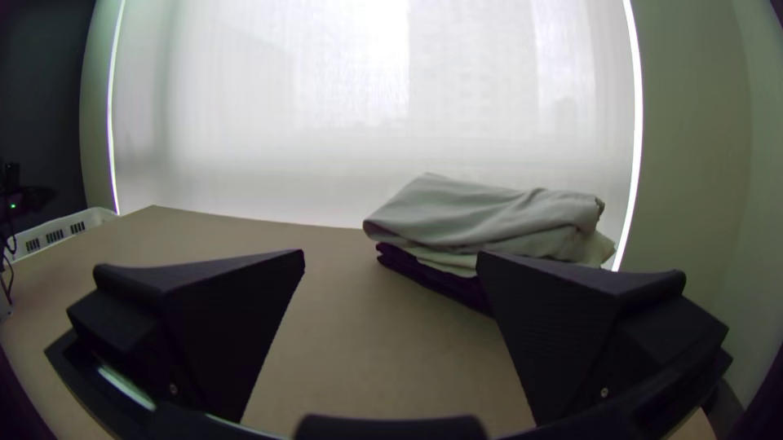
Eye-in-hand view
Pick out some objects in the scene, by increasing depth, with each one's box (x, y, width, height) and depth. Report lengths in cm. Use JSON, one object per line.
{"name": "dark purple folded cloth", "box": [376, 243, 117, 74], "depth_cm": 30.7}
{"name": "gray folded cloth", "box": [363, 174, 251, 103], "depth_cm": 35.8}
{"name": "white roller blind", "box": [111, 0, 524, 241], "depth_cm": 61.9}

